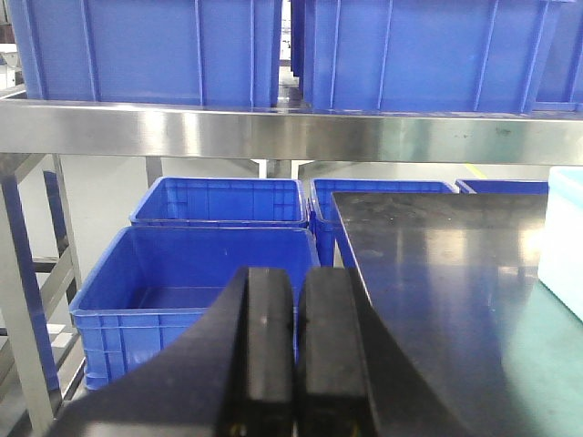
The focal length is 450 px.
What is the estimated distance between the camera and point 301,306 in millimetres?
104

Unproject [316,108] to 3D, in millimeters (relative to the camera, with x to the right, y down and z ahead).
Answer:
(49, -124, 623)

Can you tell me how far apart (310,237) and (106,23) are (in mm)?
679

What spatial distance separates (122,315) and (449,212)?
1.775ft

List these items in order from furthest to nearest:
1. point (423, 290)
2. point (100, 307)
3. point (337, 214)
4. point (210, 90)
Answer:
1. point (100, 307)
2. point (210, 90)
3. point (337, 214)
4. point (423, 290)

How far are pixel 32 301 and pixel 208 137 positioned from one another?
0.38m

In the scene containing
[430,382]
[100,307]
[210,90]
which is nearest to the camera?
[430,382]

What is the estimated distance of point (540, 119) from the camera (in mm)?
570

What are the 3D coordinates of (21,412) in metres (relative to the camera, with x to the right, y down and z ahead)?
(-0.552, 0.458, 0.959)

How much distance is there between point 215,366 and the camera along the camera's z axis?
7.3cm

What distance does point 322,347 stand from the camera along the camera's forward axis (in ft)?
0.28

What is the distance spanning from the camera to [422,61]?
0.60 meters

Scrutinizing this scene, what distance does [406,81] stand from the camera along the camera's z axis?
2.014ft

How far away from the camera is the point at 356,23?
58.1 cm

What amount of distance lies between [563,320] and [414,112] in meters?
0.34

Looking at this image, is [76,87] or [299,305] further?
[76,87]

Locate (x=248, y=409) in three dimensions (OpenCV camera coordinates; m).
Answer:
(-0.006, 0.038, 0.080)

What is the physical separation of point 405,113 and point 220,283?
0.68 meters

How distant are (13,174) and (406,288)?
541 mm

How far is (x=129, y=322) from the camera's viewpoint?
0.76m

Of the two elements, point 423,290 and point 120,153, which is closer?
point 423,290

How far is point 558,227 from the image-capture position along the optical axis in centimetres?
37.3

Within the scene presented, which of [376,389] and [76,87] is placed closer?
[376,389]
